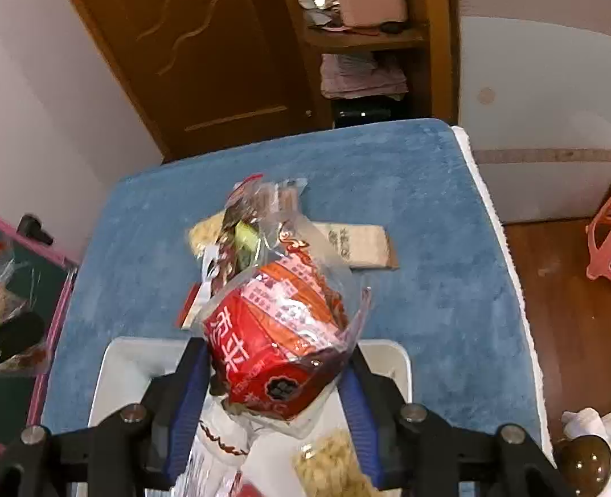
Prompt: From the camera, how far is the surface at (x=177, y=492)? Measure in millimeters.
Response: In this image, the depth of the surface at (x=177, y=492) is roughly 273 mm.

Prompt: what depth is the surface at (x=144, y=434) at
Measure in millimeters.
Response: The surface at (x=144, y=434) is at a depth of 66 mm.

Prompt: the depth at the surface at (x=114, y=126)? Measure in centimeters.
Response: In this image, the depth of the surface at (x=114, y=126) is roughly 129.2 cm.

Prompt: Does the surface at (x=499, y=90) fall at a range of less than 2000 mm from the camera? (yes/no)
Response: yes

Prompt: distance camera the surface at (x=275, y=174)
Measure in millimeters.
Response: From the viewpoint of this photo, the surface at (x=275, y=174) is 549 mm away.

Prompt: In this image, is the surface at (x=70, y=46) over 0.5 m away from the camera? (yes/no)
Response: yes

